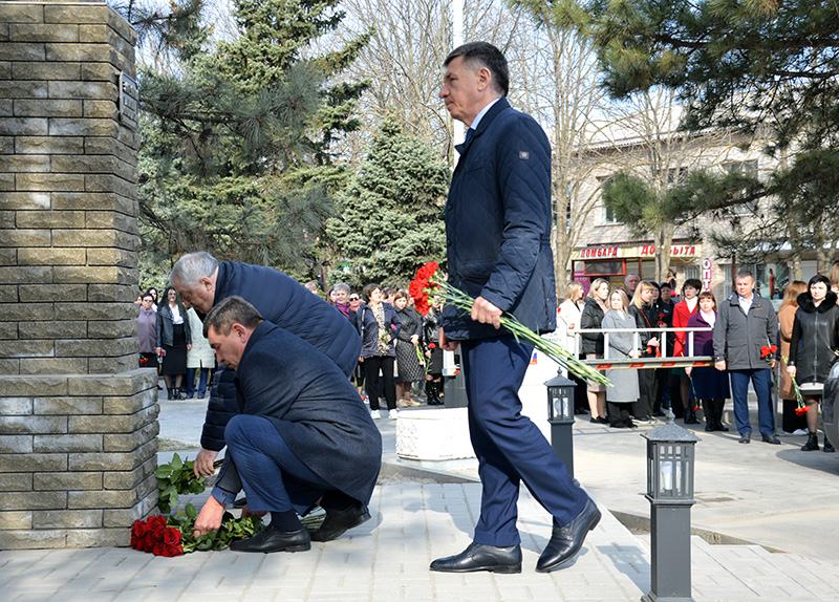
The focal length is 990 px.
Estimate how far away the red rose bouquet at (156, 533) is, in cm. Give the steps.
Endpoints: (131, 536), (181, 536)
Actual span ≈ 25.5 cm
Span in the image = 181 − 131 = 50 px
Depth = focal length × actual span ÷ span in the image = 990 × 25.5 ÷ 50 = 504.9 cm
